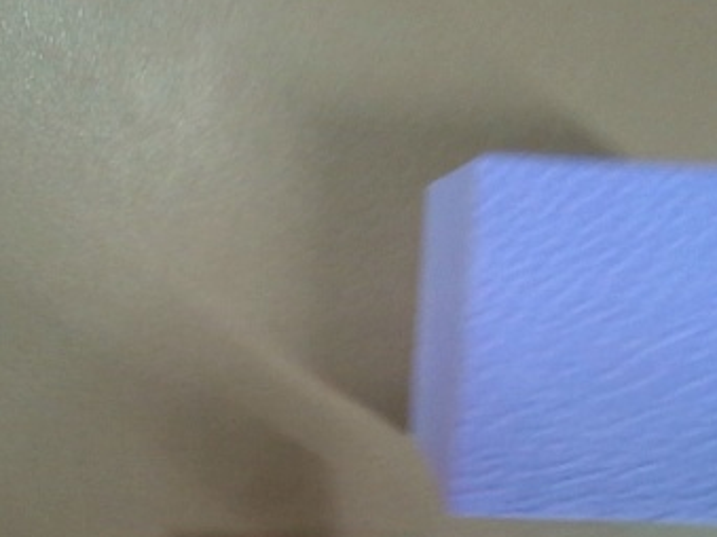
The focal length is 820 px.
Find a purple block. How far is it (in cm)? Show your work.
Pixel: (620, 335)
Edge pixels: (621, 518), (636, 161)
Size in pixels = √((636 - 621)² + (518 - 161)²) = 357 px
Actual size ≈ 5.9 cm
Distance = focal length × actual size / size in pixels = 820 × 5.9 / 357 = 13.6 cm
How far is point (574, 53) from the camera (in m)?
0.185
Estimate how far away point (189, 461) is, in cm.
20.1
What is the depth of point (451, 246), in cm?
15.5
